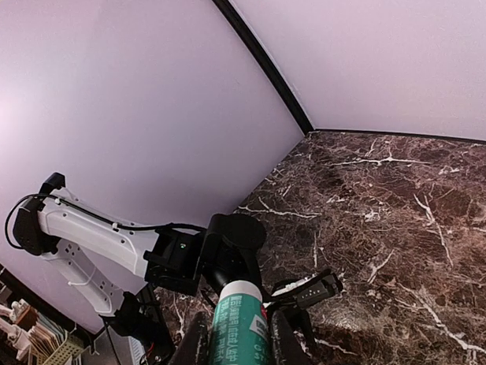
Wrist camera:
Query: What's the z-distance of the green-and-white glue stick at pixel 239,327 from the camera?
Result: 79 mm
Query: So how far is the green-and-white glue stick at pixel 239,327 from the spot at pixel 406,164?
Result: 552 mm
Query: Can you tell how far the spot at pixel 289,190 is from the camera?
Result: 691 mm
